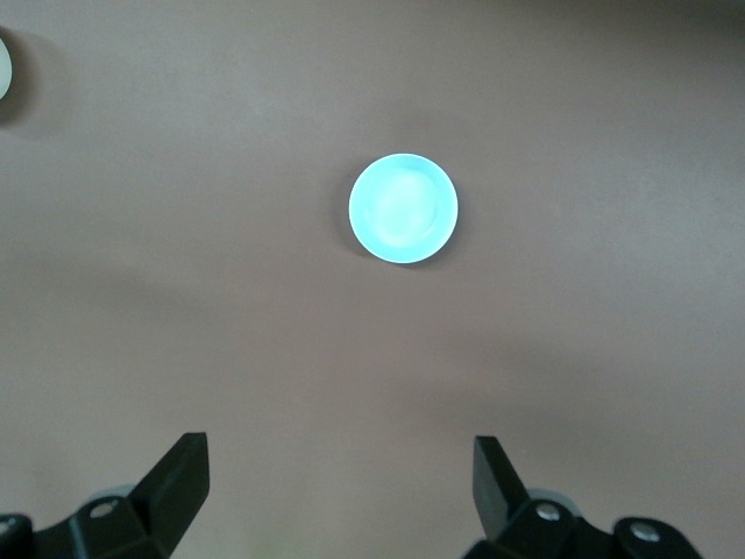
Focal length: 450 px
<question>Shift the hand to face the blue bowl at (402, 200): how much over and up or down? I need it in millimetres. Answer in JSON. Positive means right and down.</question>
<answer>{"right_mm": 46, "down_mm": -111}</answer>
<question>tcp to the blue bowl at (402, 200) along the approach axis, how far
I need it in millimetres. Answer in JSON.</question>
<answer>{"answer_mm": 384}</answer>
